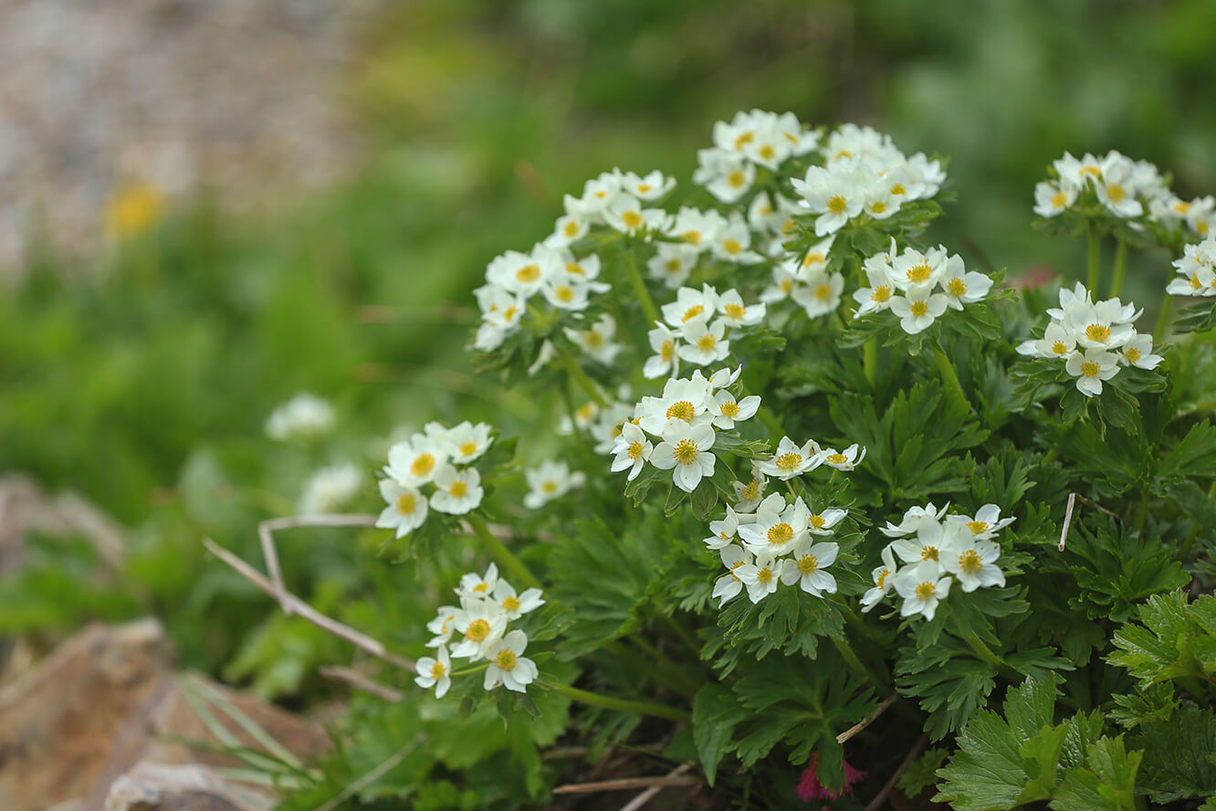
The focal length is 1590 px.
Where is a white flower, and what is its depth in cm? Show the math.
Position in the image: (685, 452)
Edges: (678, 419), (691, 491)
Size in pixels = sqrt((691 - 678)^2 + (491 - 419)^2) = 73 px
Physical size ≈ 2.3 cm
Distance from the camera = focal length * physical size / size in pixels = 1590 * 2.3 / 73 = 50.1 cm
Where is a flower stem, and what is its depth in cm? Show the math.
Position in the image: (618, 703)
Edges: (541, 682), (691, 719)
Size in pixels = sqrt((691 - 541)^2 + (719 - 682)^2) = 154 px
Physical size ≈ 5.7 cm
Distance from the camera = focal length * physical size / size in pixels = 1590 * 5.7 / 154 = 58.9 cm
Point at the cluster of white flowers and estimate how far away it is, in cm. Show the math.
Position in the image: (864, 179)
Edges: (794, 190), (940, 164)
Size in pixels = sqrt((940 - 794)^2 + (190 - 164)^2) = 148 px
Physical size ≈ 5.1 cm
Distance from the camera = focal length * physical size / size in pixels = 1590 * 5.1 / 148 = 54.8 cm
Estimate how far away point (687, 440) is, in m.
0.50
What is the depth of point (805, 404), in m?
0.61
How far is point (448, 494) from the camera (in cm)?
56.7
